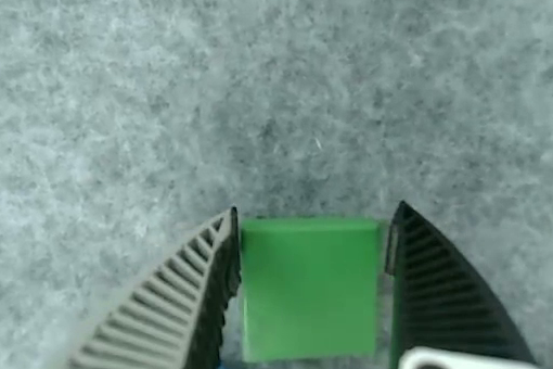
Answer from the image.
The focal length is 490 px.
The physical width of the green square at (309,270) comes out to 3 centimetres.
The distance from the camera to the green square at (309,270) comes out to 13 centimetres.
